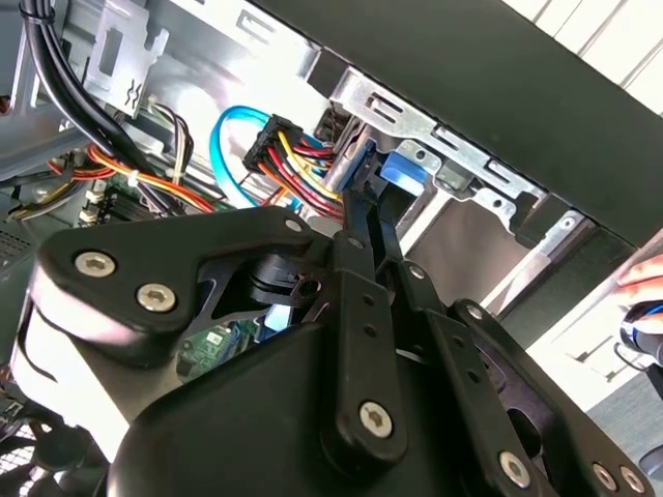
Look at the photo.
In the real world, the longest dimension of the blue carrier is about 1.7 cm.
